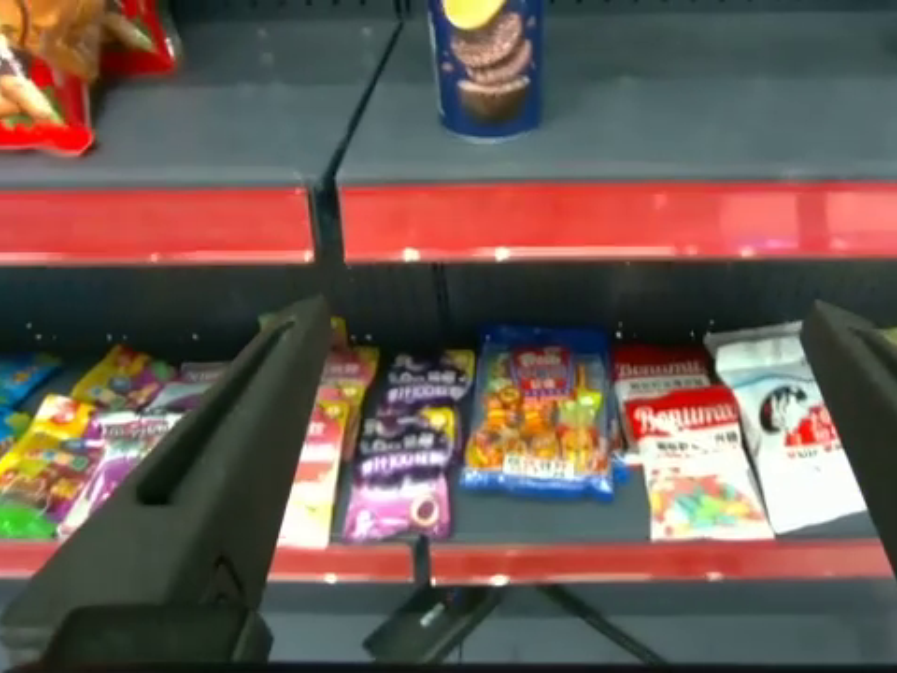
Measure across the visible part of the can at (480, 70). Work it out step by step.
Physical span ≈ 6.0 cm
Edges: (434, 70), (541, 70)
Apparent span = 541 − 434 = 107 px
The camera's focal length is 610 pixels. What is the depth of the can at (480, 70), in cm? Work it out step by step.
Distance from the camera = focal length × physical span / apparent span = 610 × 6.0 / 107 = 34.2 cm
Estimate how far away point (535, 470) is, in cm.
64.2
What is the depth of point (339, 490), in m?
0.650
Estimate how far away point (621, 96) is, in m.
0.405
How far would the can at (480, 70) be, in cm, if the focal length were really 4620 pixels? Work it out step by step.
Distance from the camera = focal length × physical span / apparent span = 4620 × 6.0 / 107 = 259.1 cm
